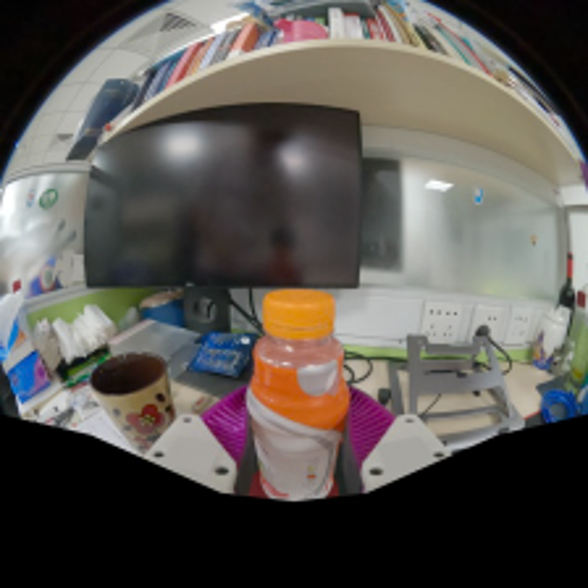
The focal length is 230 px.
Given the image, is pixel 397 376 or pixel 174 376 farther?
pixel 397 376

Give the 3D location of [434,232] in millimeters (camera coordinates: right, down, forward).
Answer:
(266, -116, 370)

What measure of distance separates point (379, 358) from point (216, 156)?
0.478m

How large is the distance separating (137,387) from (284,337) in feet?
0.734

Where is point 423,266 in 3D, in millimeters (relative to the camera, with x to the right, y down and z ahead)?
(247, -51, 391)

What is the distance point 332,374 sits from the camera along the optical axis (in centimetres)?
10.5

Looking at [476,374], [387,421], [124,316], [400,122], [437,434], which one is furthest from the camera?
[124,316]

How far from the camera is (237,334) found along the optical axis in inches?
15.78

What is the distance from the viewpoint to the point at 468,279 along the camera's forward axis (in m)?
0.365

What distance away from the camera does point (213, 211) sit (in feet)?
1.082

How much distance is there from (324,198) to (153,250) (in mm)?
300

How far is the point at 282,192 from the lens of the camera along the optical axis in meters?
0.328

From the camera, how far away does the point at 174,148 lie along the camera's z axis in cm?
29.3

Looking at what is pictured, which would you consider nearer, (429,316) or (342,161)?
(342,161)

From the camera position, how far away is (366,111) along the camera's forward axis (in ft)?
0.944

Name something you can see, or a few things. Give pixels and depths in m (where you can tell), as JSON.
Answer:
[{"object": "large dark monitor", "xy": [224, 198], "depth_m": 0.326}, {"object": "brown patterned cup", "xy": [132, 397], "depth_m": 0.131}, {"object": "metal stand", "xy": [460, 381], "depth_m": 0.253}, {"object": "clear bottle", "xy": [295, 434]}, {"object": "power strip", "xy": [460, 321], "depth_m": 0.356}]

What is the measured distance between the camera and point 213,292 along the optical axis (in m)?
0.427

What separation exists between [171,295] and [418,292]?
0.513 m
